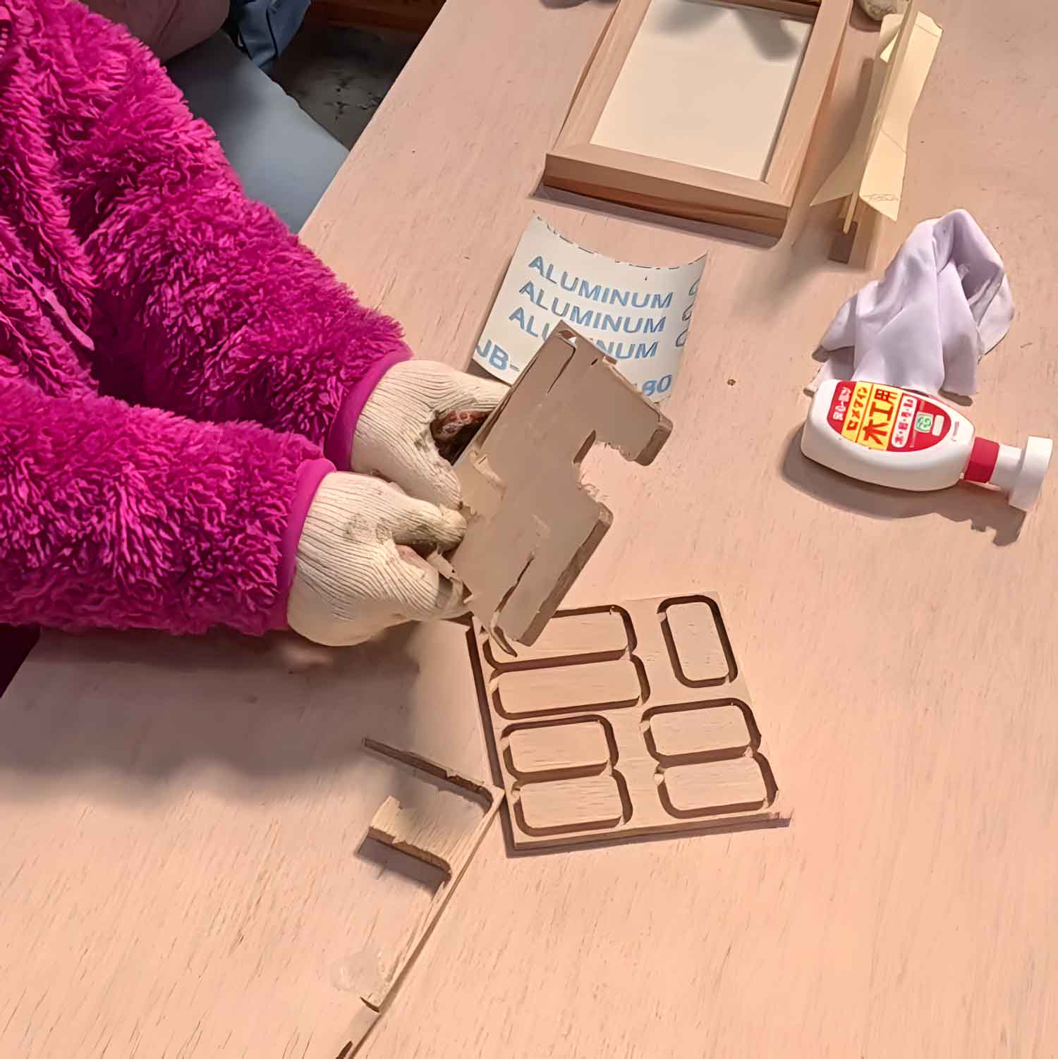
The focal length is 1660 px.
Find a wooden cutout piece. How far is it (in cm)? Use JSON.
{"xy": [635, 729], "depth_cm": 100.9}
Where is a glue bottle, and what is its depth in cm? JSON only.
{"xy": [915, 442], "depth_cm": 111.8}
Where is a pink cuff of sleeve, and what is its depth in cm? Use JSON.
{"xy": [293, 529], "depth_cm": 97.4}
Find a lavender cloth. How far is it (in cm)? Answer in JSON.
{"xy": [926, 314], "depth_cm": 117.1}
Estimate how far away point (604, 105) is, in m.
1.313
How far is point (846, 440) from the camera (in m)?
1.119
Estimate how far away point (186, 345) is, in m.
1.074
